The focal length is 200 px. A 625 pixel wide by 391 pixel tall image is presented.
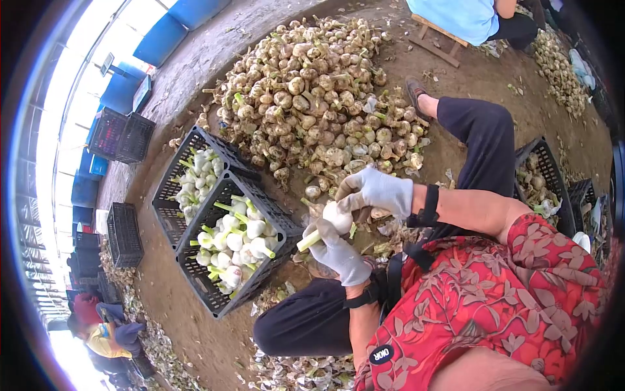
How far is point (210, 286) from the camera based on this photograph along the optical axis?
60.2cm

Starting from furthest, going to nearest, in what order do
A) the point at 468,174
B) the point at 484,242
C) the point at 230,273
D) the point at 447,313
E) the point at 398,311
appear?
the point at 230,273 → the point at 468,174 → the point at 484,242 → the point at 398,311 → the point at 447,313

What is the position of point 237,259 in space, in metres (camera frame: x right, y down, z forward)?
(-0.260, 0.210, 0.561)

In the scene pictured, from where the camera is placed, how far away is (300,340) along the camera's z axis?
31.1 cm

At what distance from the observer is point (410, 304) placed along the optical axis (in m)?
0.254

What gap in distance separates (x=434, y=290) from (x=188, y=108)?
1271mm

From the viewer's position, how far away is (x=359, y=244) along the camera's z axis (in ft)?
2.186

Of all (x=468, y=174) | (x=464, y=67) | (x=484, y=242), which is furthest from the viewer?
(x=464, y=67)

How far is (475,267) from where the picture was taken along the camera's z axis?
203 millimetres

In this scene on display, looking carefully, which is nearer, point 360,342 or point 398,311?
point 398,311

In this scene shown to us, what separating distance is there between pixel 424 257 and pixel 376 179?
0.202 meters

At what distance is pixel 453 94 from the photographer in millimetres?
627

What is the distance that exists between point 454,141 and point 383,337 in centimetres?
70.1

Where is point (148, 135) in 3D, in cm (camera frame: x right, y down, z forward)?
(-103.7, -33.8, 83.2)

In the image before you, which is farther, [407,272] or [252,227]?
[252,227]

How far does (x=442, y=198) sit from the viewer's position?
0.271 m

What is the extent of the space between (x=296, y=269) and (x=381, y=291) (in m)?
0.412

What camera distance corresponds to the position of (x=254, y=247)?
52.0 cm

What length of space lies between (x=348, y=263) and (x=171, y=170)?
0.771 m

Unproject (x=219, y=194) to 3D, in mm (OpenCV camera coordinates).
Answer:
(-337, 9, 608)

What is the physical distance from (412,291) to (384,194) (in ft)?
0.559

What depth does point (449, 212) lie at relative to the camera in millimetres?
266
